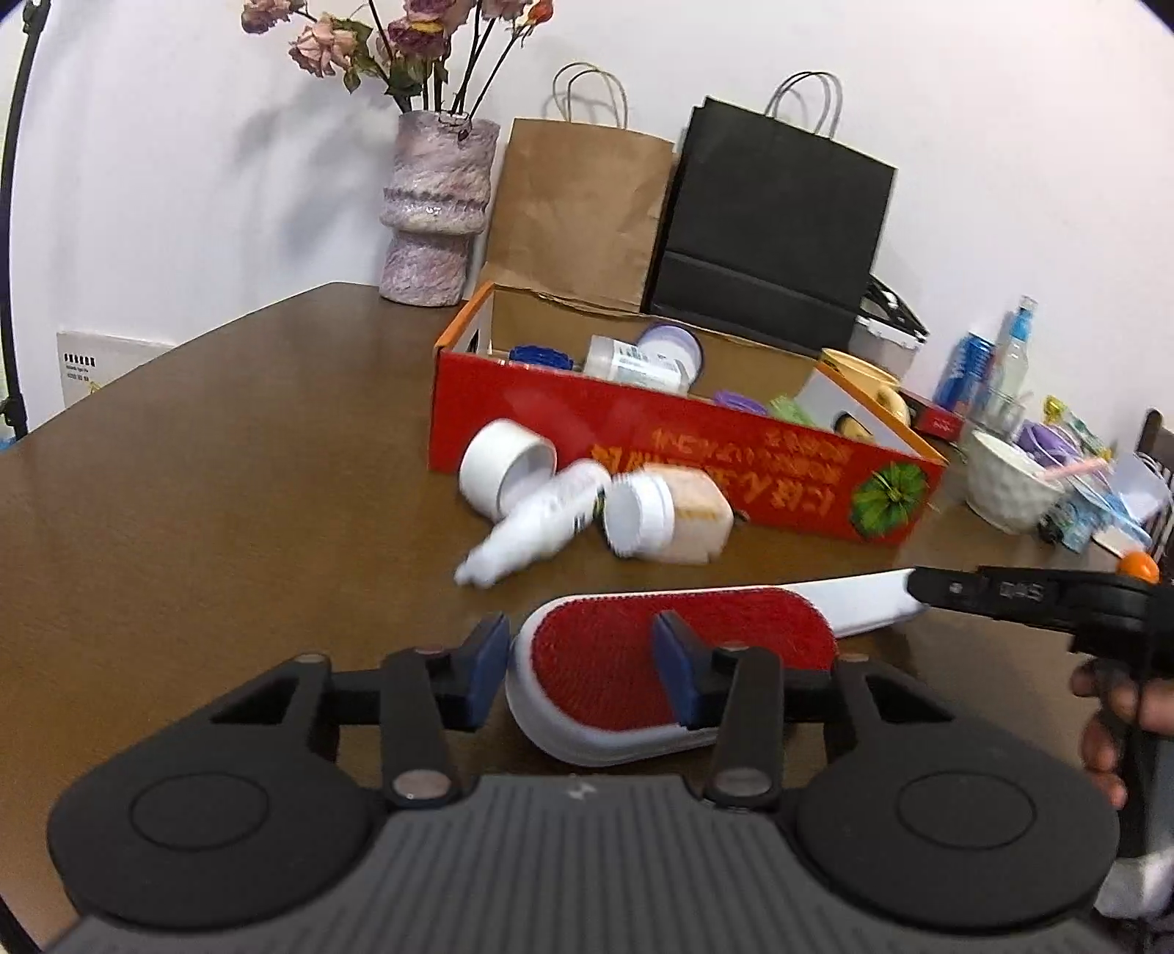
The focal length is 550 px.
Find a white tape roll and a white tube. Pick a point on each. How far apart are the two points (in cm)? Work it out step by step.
White tape roll: pixel (503, 466), depth ≈ 24.6 cm
White tube: pixel (535, 525), depth ≈ 23.2 cm
Gap across the image ≈ 3.0 cm
Depth gap = 24.6 - 23.2 = 1.4 cm
Distance = √(gap across the image² + depth gap²) = √(3.0² + 1.4²) = 3.3 cm
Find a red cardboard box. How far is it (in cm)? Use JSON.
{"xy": [660, 456], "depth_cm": 29.4}
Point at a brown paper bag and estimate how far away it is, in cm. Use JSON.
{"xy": [579, 213], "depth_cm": 59.4}
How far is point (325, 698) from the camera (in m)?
0.083
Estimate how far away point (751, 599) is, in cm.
17.1
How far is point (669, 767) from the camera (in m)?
0.162
